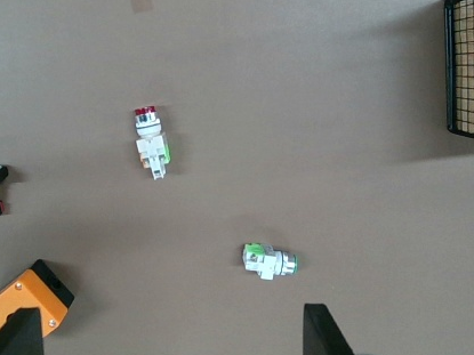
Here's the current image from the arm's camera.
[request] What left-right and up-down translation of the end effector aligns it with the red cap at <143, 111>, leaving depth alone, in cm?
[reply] left 6.0 cm, up 7.5 cm
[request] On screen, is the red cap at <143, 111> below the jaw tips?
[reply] no
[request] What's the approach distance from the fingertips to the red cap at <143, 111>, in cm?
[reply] 35.6 cm
